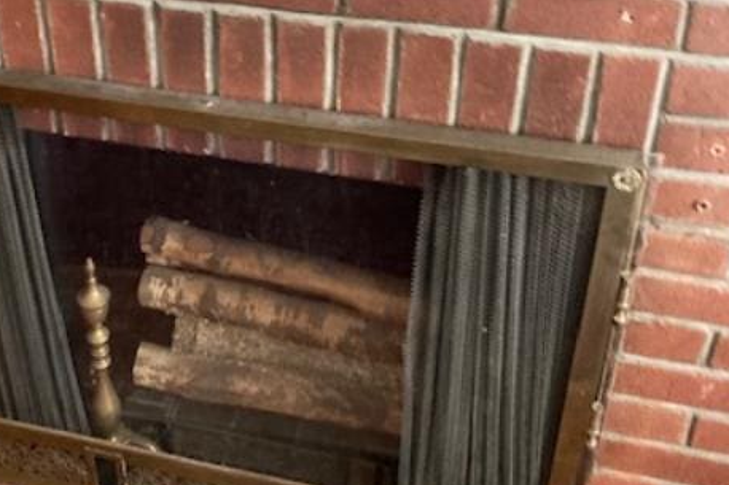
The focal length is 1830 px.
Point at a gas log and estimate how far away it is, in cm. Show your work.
Position in the image: (271, 328)
Endpoints: (140, 283), (401, 376)
Apparent span = √((401 - 140)² + (376 - 283)²) = 277 px
Physical span ≈ 33.1 cm
Depth = focal length · physical span / apparent span = 1830 · 33.1 / 277 = 218.7 cm
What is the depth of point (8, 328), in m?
2.188
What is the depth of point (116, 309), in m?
2.253
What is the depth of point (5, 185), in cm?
206.5
